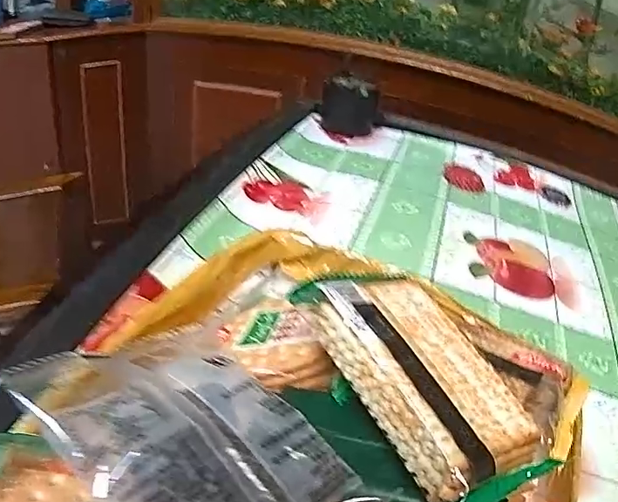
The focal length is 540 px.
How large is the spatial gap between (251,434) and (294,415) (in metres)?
0.016

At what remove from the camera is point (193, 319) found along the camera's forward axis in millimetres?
238

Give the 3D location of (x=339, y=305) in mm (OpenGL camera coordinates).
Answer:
(10, -19, -185)

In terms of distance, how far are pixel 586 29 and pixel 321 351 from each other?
123.8 centimetres

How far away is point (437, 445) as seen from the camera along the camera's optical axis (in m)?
0.144

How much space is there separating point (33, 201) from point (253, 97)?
23.34 inches

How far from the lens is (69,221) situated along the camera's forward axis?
33.55 inches

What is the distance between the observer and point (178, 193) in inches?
15.48

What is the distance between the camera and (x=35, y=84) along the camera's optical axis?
1190 millimetres

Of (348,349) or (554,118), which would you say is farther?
(554,118)

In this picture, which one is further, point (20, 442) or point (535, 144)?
point (535, 144)

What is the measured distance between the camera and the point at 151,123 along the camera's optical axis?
136.5 centimetres

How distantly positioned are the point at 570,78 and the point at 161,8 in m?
0.990

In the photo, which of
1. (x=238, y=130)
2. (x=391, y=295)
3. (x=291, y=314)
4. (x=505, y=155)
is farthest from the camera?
(x=238, y=130)

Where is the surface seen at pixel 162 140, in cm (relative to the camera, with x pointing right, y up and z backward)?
(-37.8, 30.5, -138.4)

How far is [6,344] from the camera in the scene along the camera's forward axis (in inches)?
9.81

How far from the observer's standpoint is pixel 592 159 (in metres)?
1.147

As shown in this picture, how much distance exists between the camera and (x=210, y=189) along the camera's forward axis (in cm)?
39.0

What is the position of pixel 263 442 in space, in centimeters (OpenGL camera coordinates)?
(-1.1, -4.7, -12.8)

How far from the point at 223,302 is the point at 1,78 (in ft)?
4.251

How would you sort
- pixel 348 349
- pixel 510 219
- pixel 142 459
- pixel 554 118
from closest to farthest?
pixel 142 459 < pixel 348 349 < pixel 510 219 < pixel 554 118

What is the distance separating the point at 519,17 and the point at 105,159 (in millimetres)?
1096
